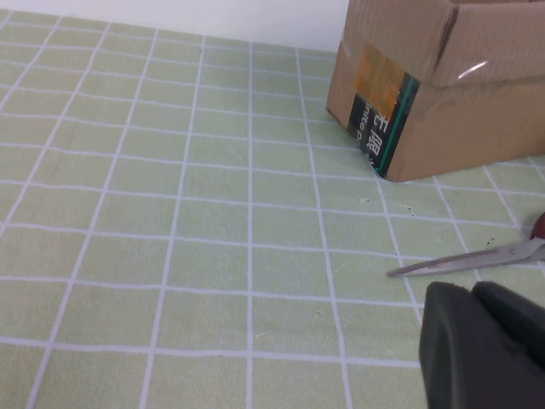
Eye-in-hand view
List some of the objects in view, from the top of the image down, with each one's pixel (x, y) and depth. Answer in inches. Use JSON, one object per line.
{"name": "brown cardboard box", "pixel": [423, 88], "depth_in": 13.3}
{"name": "scissors", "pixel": [531, 250], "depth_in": 13.5}

